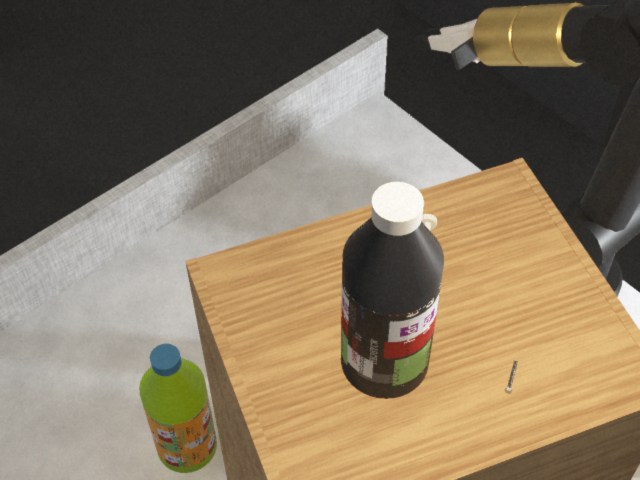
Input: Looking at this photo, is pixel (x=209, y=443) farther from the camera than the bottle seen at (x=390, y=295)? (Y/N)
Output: Y
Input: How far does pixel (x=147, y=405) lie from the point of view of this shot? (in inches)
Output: 40.7 inches
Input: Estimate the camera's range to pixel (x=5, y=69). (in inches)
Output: 113.7 inches
